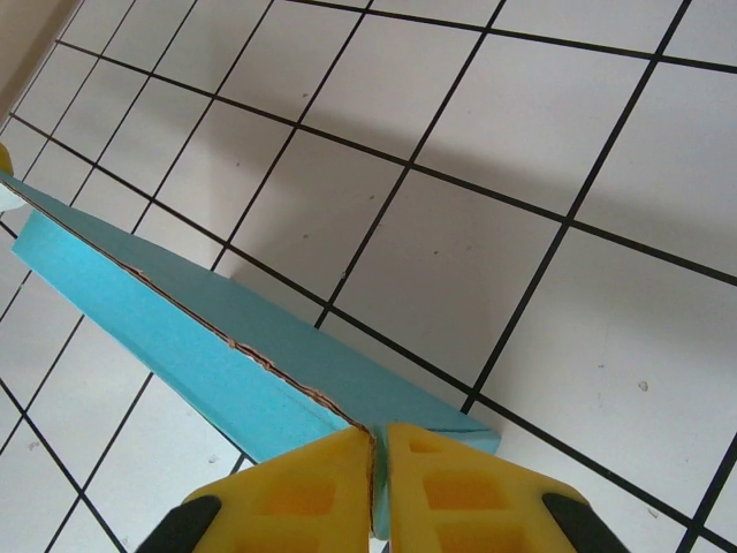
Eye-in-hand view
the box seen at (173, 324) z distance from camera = 14.3 cm.
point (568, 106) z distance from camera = 24.9 cm.
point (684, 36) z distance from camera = 23.4 cm.
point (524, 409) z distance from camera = 21.6 cm.
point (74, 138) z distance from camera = 45.0 cm.
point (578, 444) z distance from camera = 20.3 cm.
